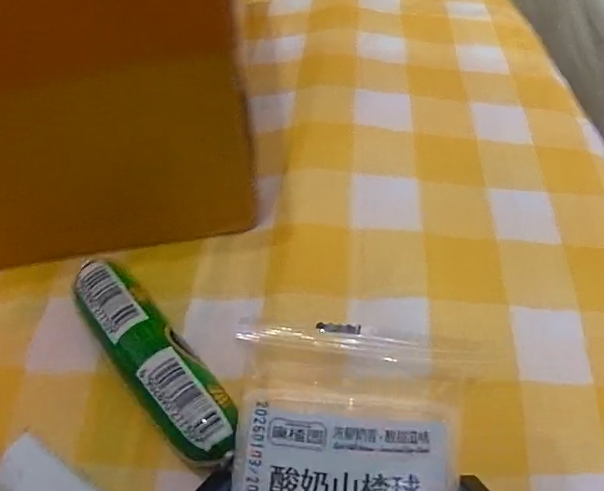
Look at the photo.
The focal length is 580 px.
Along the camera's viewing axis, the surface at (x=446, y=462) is 0.13 m out.
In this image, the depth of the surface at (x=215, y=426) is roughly 0.16 m.
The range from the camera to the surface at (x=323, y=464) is 0.13 m.
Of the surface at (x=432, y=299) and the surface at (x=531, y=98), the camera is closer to the surface at (x=432, y=299).
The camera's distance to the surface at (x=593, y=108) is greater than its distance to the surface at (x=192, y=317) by 0.29 m.
